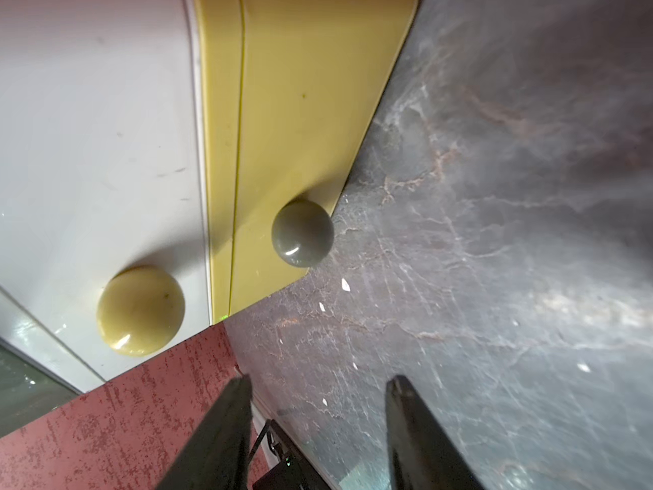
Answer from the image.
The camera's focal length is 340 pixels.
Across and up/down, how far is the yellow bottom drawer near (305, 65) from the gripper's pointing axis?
Left 0.003m / up 0.077m
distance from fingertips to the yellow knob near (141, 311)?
0.062m
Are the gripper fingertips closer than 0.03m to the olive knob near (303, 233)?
No
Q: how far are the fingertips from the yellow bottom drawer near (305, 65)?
0.088m
